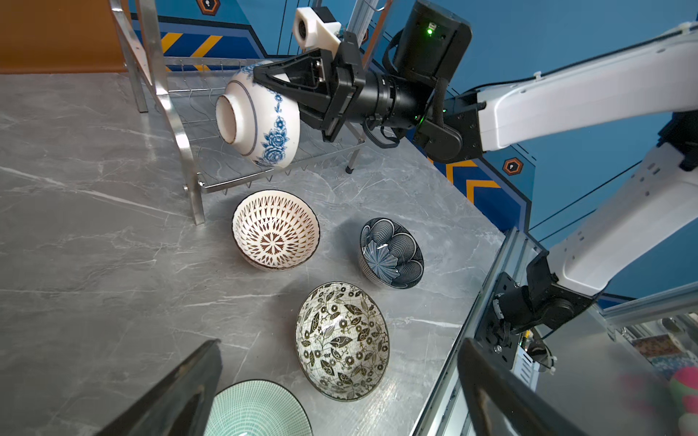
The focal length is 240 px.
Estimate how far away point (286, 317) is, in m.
0.315
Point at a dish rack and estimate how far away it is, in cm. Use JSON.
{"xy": [185, 89], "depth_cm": 48.0}
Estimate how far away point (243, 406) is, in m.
0.230
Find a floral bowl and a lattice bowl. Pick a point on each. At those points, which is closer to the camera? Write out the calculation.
Floral bowl: at (343, 342), depth ≈ 31.8 cm
Lattice bowl: at (275, 221), depth ≈ 36.8 cm
Depths: 31.8 < 36.8
Closer to the camera: floral bowl
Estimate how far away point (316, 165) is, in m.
0.501
